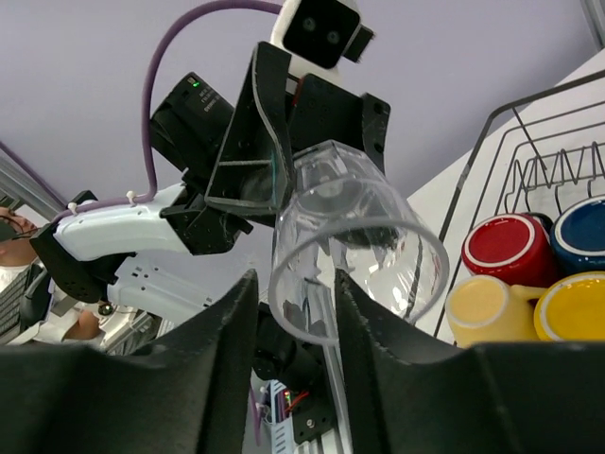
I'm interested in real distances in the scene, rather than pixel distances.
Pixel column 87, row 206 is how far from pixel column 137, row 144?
32.0 centimetres
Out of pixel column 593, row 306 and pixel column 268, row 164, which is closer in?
pixel column 268, row 164
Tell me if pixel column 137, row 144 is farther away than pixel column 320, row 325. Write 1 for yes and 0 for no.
1
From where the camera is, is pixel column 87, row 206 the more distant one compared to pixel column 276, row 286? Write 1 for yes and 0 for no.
1
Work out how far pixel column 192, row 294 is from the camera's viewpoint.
50.8 centimetres
